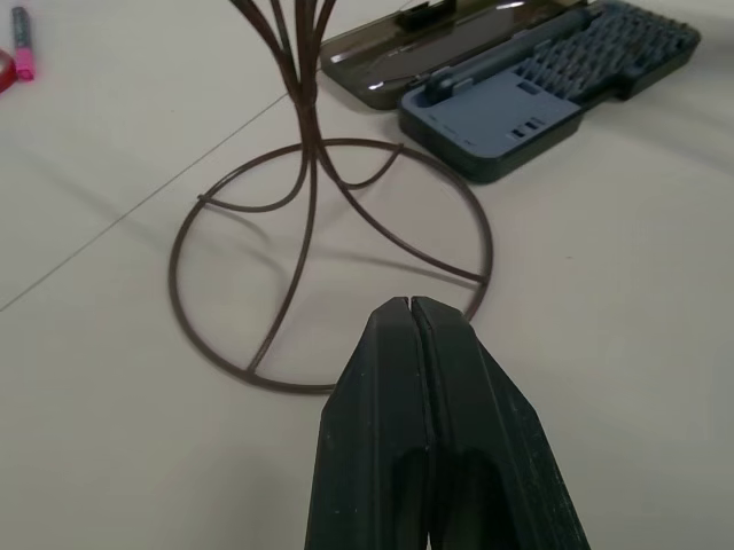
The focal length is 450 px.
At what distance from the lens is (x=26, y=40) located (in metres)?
0.36

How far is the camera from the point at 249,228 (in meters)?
0.23

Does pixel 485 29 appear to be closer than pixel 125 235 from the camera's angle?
No

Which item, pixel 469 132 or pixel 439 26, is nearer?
pixel 469 132

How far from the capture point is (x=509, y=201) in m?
0.23

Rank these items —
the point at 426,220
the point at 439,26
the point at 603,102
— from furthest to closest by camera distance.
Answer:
the point at 439,26, the point at 603,102, the point at 426,220

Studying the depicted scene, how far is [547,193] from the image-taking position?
23.3cm

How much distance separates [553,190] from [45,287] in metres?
0.26

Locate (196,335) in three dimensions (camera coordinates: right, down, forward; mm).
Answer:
(-73, 25, 194)

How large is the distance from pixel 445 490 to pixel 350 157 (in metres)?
0.22

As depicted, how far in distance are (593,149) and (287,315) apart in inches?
7.53

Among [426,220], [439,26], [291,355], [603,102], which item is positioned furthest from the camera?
[439,26]

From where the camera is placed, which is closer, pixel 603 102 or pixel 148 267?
pixel 148 267

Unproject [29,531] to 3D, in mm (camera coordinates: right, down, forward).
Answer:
(-114, 86, 152)

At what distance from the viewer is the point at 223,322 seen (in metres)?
0.20

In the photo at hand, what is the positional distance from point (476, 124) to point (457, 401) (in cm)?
21.6

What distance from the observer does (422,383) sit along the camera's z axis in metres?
0.07

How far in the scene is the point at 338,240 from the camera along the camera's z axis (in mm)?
223

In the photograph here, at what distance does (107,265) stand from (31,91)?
0.20 metres

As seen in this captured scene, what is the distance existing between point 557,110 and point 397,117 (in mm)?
93

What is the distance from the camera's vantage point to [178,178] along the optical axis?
25.9 cm

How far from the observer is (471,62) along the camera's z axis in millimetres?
272

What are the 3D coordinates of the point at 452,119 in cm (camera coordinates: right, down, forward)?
(4.8, -8.8, 25.1)
